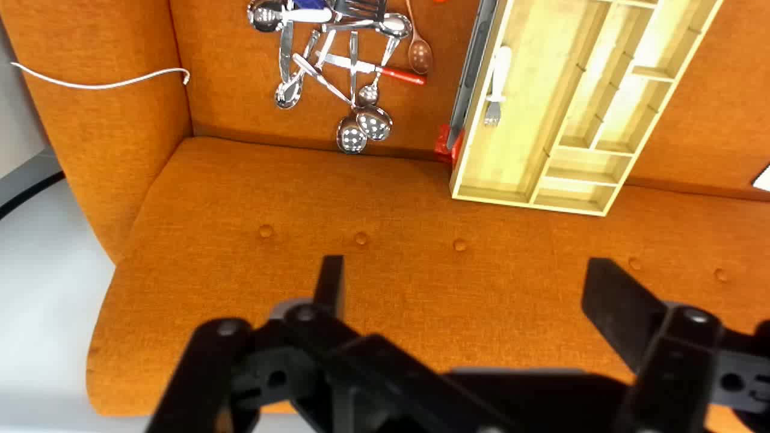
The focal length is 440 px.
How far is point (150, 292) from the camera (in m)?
0.669
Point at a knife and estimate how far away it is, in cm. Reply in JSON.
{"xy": [338, 61], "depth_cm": 81.9}
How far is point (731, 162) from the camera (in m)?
0.937
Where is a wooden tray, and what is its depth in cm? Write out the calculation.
Location: (603, 50)
Opposite edges: (481, 72), (658, 116)
Apparent span = sqrt((658 - 481)**2 + (116 - 72)**2) = 182 px
Actual span ~ 30.3 cm
Distance from the camera = focal length * actual span / apparent span = 440 * 30.3 / 182 = 73.3 cm
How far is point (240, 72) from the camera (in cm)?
84.4
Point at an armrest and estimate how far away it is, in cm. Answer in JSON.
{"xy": [86, 41], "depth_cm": 68.0}
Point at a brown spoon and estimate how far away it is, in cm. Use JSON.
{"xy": [421, 53], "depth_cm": 80.2}
